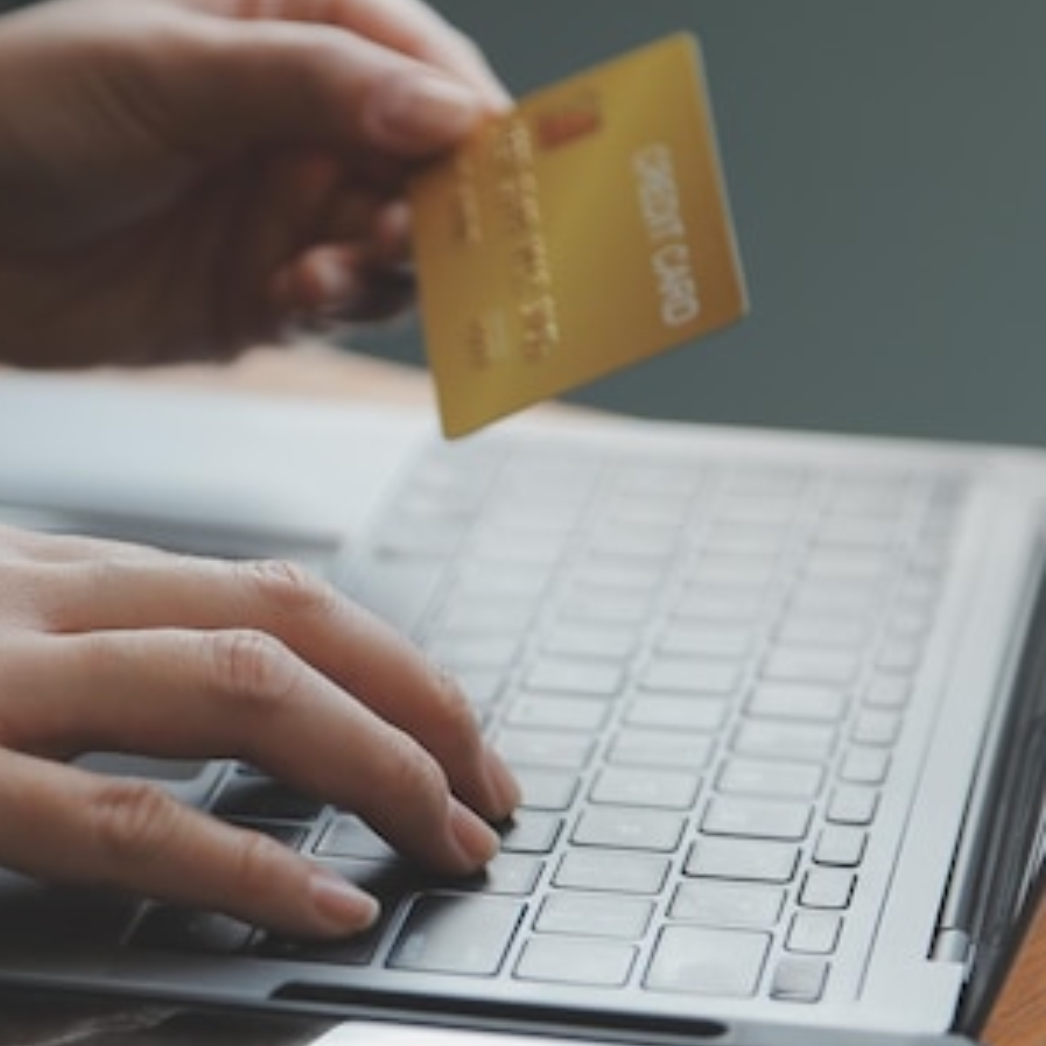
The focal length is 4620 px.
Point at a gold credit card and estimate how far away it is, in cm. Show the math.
Location: (575, 236)
Edge pixels: (439, 411), (704, 75)
Apparent size = √((704 − 439)² + (411 − 75)²) = 428 px
True size ≈ 7.4 cm
Distance = focal length × true size ÷ apparent size = 4620 × 7.4 ÷ 428 = 79.9 cm
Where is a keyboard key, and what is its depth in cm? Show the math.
Location: (456, 935)
Edge pixels: (393, 949), (516, 925)
Apparent size = √((516 − 393)² + (949 − 925)²) = 125 px
True size ≈ 1.8 cm
Distance = focal length × true size ÷ apparent size = 4620 × 1.8 ÷ 125 = 66.5 cm
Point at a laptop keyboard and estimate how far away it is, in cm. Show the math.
Location: (638, 715)
Edge pixels: (141, 946), (953, 484)
Apparent size = √((953 − 141)² + (946 − 484)²) = 934 px
True size ≈ 15.2 cm
Distance = focal length × true size ÷ apparent size = 4620 × 15.2 ÷ 934 = 75.2 cm
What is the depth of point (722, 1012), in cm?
64.6
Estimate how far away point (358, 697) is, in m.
0.693
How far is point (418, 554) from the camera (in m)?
0.821
